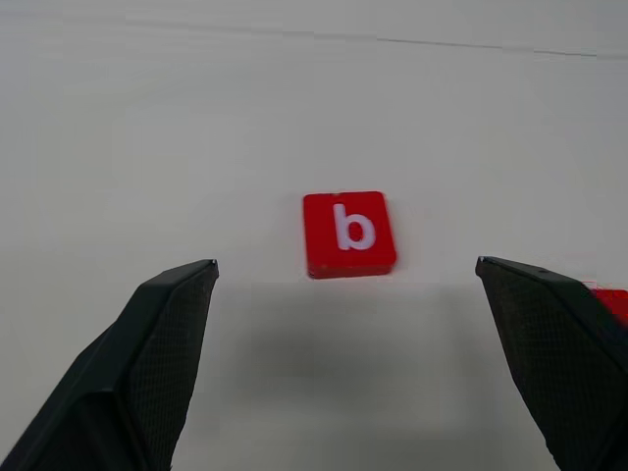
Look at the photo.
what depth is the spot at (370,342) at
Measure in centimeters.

13 centimeters.

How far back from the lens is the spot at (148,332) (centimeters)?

6 centimeters.

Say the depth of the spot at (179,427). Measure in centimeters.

7 centimeters.

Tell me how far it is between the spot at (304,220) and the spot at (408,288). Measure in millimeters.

46 millimeters.

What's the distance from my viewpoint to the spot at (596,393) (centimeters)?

6 centimeters.

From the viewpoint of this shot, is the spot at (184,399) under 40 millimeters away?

Nope.

